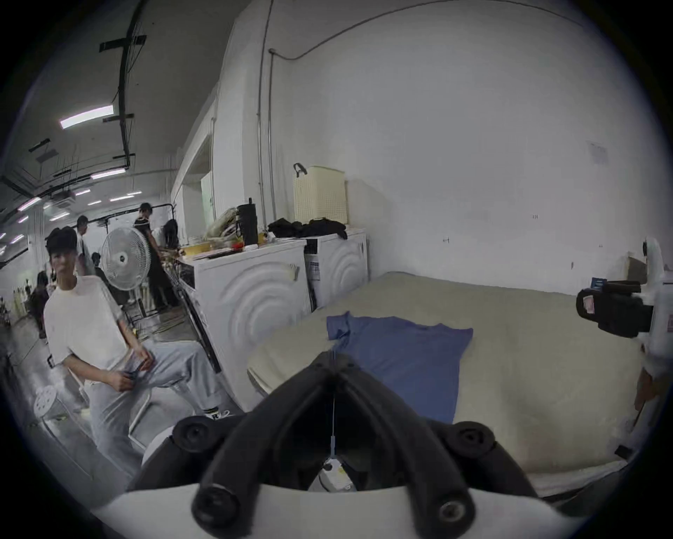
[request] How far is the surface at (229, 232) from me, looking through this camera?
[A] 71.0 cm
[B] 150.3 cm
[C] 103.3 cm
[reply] C
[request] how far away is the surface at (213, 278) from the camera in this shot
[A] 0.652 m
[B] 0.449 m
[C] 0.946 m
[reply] A
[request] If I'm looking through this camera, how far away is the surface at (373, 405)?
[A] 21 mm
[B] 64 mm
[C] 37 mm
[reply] B
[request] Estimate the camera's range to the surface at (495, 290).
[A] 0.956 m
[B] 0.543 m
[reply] A
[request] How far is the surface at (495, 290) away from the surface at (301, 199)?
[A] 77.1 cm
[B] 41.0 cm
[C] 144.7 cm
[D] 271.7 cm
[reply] C
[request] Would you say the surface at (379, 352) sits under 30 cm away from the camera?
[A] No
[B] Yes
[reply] A
